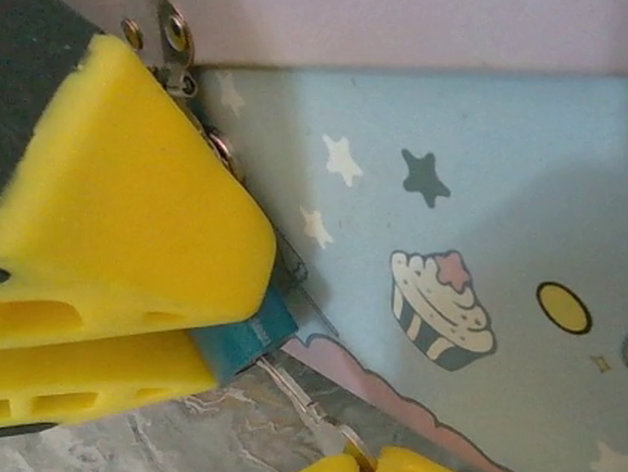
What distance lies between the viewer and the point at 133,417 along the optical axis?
195 millimetres

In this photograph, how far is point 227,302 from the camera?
0.093 meters

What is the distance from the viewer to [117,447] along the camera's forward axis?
190 millimetres

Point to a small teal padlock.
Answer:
(239,332)

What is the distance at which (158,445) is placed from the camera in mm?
185

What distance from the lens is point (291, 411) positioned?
0.571 feet

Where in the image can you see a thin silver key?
(309,407)

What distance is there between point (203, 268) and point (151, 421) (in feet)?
0.402

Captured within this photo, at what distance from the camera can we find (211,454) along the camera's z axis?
0.175 m

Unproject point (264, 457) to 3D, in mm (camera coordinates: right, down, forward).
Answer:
(-14, 64, 168)

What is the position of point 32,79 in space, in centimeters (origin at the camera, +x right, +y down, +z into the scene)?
(-3.2, -1.8, 7.0)

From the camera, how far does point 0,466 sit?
0.204 meters

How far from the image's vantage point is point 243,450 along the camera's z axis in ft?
0.565
